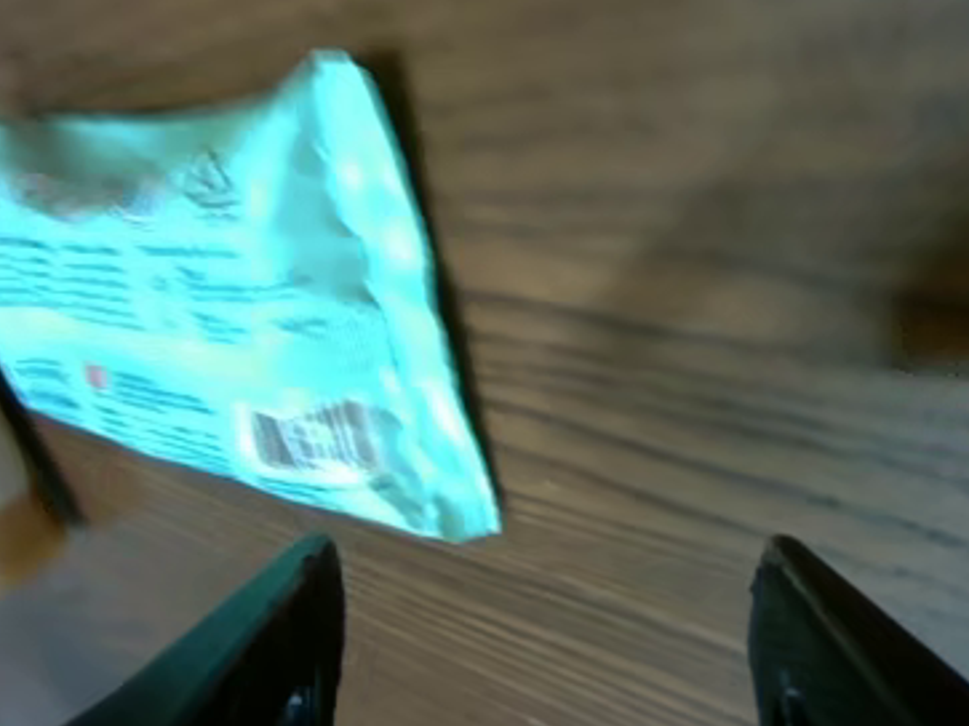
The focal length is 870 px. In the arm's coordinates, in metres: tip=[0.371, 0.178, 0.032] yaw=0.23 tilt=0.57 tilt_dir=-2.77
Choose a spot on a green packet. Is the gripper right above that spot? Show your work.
Green packet: at (190, 246)
Going straight down, the gripper lands at: (698, 387)
Offset right in the picture ≈ -0.097 m
Offset up in the picture ≈ 0.002 m
Picture right, in the arm's axes = (cos(yaw), sin(yaw)) = (cos(0.23), sin(0.23)) = (0.974, 0.228)
Picture up, in the arm's axes = (-sin(yaw), cos(yaw)) = (-0.228, 0.974)
Move = offset right × picture right + offset up × picture up = -0.097 × (0.974, 0.228) + 0.002 × (-0.228, 0.974) = (-0.095, -0.020) m
Goal = tip + move = (0.371, 0.178) + (-0.095, -0.020) = (0.276, 0.158) m
Length of the move = √((-0.095)² + (-0.020)²) = 0.097 m
Lined up (within 0.02 m)? 0.097 ≥ 0.02, so no
